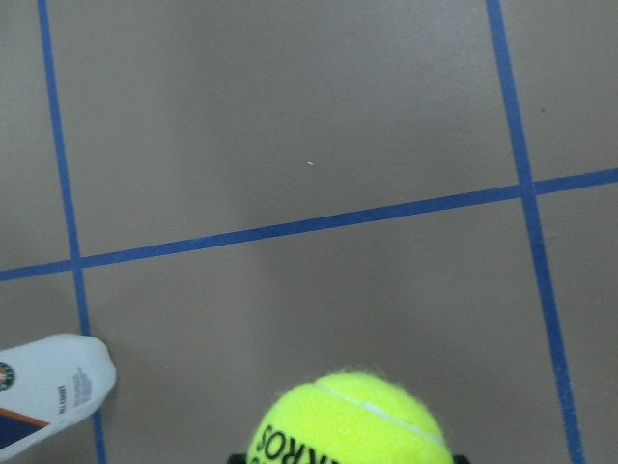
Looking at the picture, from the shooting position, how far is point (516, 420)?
334 millimetres

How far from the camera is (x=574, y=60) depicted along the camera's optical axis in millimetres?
330

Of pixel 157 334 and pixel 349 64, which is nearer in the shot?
pixel 349 64

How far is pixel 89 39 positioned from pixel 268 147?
0.21 metres

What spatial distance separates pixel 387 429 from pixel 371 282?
0.24 meters

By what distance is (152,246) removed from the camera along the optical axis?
401 millimetres

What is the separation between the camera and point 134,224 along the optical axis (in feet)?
1.33

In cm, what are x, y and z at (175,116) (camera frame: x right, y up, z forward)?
(-12.0, 10.2, 39.9)

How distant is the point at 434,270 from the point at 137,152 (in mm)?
280

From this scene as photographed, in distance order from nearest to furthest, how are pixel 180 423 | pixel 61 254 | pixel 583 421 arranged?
pixel 583 421, pixel 180 423, pixel 61 254

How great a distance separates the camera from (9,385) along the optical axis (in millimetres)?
300

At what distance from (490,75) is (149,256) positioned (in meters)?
0.32

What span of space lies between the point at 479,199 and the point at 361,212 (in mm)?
91

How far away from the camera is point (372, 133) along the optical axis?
361 millimetres

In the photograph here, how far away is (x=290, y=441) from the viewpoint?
12.6cm

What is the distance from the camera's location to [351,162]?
36.4cm

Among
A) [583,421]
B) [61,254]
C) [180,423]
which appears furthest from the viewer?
[61,254]

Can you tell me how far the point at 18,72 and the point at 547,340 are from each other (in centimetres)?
53.0

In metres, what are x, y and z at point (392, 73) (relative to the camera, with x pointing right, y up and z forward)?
(0.067, 0.126, 0.358)

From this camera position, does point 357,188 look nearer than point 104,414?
Yes

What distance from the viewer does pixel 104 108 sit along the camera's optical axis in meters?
0.41

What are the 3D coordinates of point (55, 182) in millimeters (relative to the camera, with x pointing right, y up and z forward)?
(-242, 46, 424)

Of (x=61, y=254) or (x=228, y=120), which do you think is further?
(x=61, y=254)
